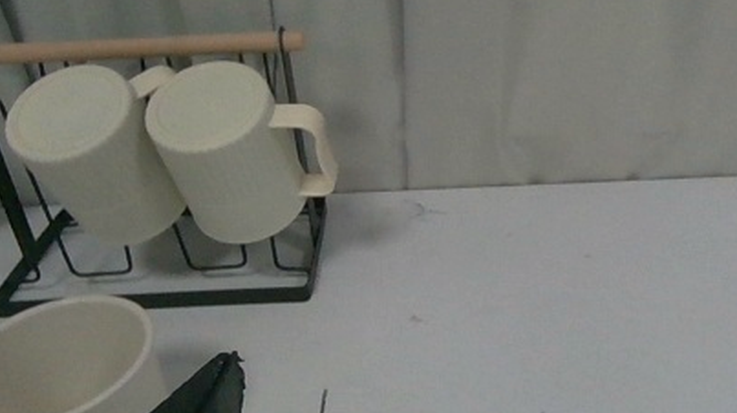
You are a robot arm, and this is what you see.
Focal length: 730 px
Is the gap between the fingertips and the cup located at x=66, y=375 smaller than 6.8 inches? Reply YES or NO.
NO.

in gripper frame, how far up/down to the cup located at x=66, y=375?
Down: 8.6 inches.

